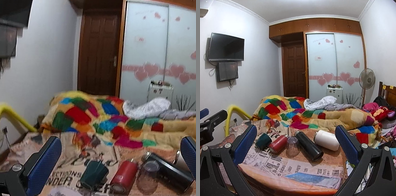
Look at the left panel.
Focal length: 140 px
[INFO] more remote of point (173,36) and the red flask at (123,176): Point (173,36).
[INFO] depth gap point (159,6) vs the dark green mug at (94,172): 1.48 metres.
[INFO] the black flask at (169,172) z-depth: 0.37 metres.
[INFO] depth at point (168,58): 2.05 metres.
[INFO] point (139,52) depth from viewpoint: 2.16 metres.
